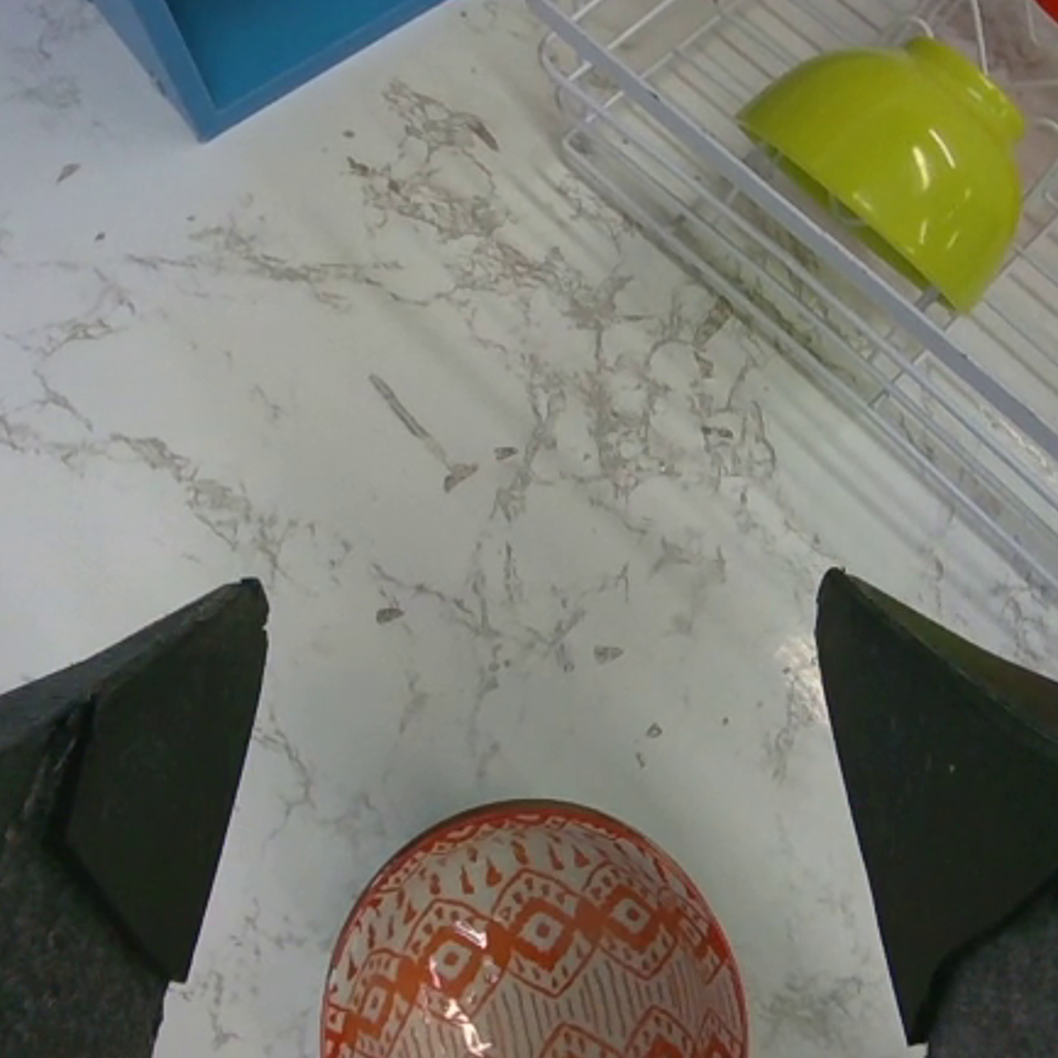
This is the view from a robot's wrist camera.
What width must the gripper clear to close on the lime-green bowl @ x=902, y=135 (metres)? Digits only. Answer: 0.091
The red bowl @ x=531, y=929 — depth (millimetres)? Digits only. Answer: 309
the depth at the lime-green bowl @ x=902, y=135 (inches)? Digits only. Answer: 11.9
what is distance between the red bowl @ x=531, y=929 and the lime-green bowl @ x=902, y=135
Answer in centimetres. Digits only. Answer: 28.1
